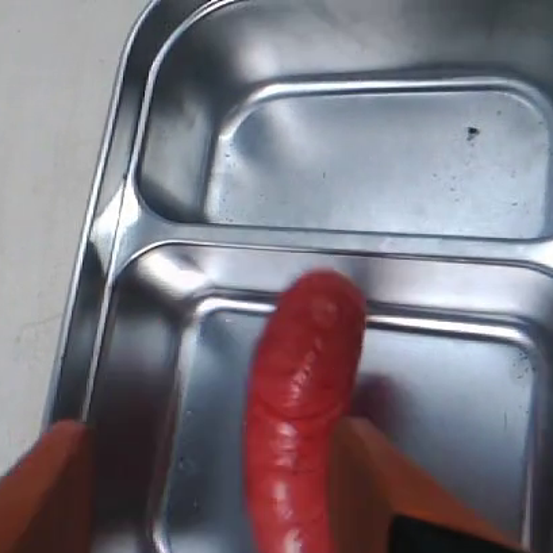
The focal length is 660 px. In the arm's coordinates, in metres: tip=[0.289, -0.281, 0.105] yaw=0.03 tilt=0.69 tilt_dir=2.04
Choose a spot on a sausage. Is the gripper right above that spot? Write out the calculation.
Sausage: pixel (302, 429)
Going straight down, the gripper lands at: (283, 470)
Gap right in the picture ≈ 0.005 m
Gap up in the picture ≈ 0.010 m
Picture right, in the arm's axes = (cos(yaw), sin(yaw)) = (cos(0.03), sin(0.03)) = (1.000, 0.030)
Picture up, in the arm's axes = (-sin(yaw), cos(yaw)) = (-0.030, 1.000)
Move = gap right × picture right + gap up × picture up = 0.005 × (1.000, 0.030) + 0.010 × (-0.030, 1.000) = (0.005, 0.010) m
Target = tip + move = (0.289, -0.281) + (0.005, 0.010) = (0.294, -0.271) m
Length of the move = √(0.005² + 0.010²) = 0.011 m
Lined up (within 0.02 m)? 0.011 < 0.02, so yes
